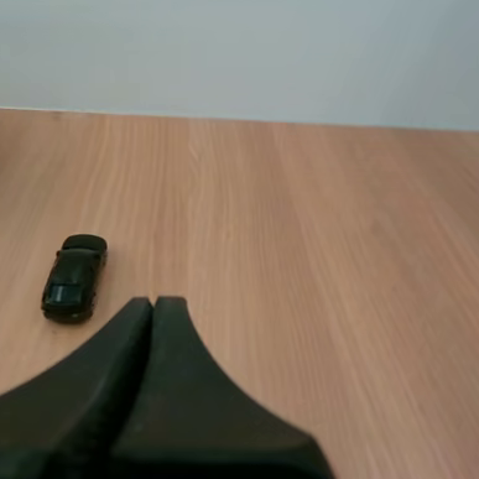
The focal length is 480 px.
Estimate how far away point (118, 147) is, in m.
0.43
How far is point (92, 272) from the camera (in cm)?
27.7
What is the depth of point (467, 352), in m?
0.27
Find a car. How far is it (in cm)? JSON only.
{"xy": [73, 279], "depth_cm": 26.6}
